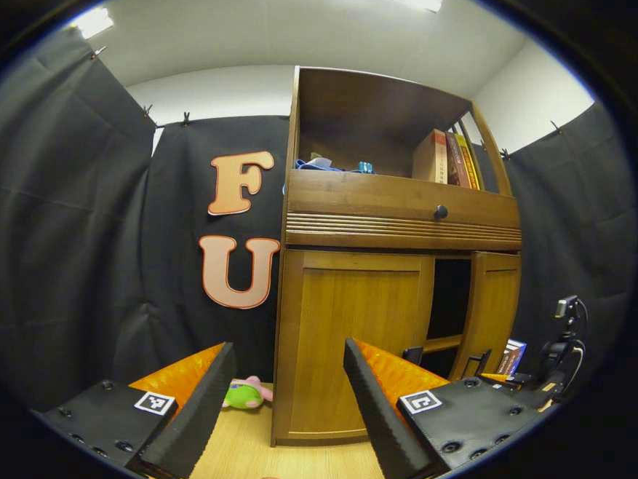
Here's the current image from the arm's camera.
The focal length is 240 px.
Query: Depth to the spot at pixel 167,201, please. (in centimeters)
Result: It's roughly 81.2 centimeters from the lens.
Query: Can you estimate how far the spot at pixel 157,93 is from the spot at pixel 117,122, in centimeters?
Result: About 178.4 centimeters apart.
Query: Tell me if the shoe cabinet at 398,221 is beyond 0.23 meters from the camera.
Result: Yes
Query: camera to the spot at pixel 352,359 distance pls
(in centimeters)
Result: Approximately 13.1 centimeters.
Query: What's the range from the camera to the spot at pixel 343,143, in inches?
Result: Around 31.9 inches.
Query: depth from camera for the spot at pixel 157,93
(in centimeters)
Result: It's 152.5 centimeters away.
